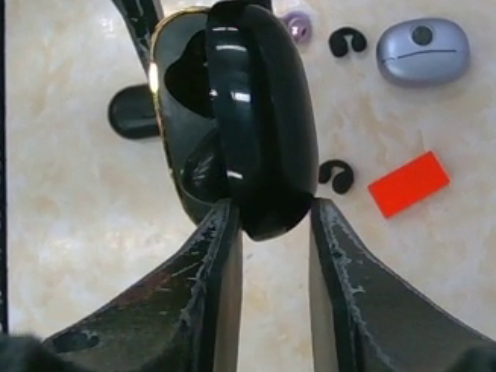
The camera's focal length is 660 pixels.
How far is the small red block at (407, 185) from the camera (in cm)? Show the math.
Actual span ≈ 5.0 cm
Endpoints: (376, 203), (441, 166)
Span in the image = √((441 - 376)² + (203 - 166)²) = 75 px
Depth = focal length × actual span / span in the image = 660 × 5.0 / 75 = 44.0 cm
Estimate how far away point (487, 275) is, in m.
0.439
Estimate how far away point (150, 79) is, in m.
0.151
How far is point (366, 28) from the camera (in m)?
0.481
